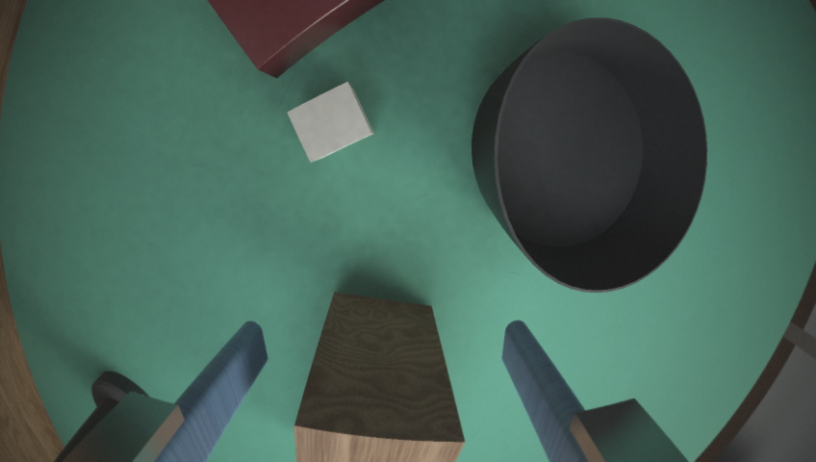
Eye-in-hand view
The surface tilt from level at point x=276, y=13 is 0°.
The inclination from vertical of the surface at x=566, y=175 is 90°.
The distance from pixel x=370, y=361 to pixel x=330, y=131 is 11 centimeters.
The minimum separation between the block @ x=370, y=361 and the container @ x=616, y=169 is 6 centimeters.
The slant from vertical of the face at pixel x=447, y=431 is 0°.
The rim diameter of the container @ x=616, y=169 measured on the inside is 13 centimeters.
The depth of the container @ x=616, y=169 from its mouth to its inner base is 5 centimeters.
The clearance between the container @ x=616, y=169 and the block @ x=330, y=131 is 5 centimeters.
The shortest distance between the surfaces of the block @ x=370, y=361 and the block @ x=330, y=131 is 8 centimeters.
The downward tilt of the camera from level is 73°.
